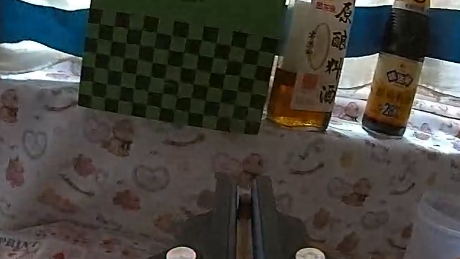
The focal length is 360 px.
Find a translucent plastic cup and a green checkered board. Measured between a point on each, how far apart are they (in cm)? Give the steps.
Translucent plastic cup: pixel (448, 238), depth ~ 30.1 cm
Green checkered board: pixel (182, 57), depth ~ 31.7 cm
Difference across the image ~ 31.6 cm
Depth difference = 31.7 - 30.1 = 1.6 cm
Total distance = sqrt(difference across the image**2 + depth difference**2) = sqrt(31.6**2 + 1.6**2) = 31.6 cm
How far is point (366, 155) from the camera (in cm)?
38.1
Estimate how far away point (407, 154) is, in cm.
39.0
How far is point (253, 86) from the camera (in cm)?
33.0
